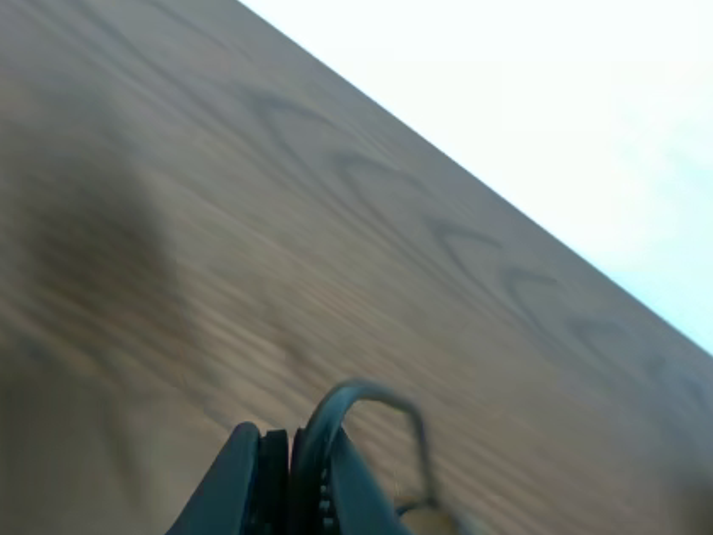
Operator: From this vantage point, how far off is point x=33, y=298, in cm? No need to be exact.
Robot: 27
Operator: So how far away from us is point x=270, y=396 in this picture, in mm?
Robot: 335
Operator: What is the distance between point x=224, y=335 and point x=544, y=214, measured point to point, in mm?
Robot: 413
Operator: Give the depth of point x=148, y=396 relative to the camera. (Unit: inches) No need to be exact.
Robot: 11
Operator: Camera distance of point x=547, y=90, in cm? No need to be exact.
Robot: 50
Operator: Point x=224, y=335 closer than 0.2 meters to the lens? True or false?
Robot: False.
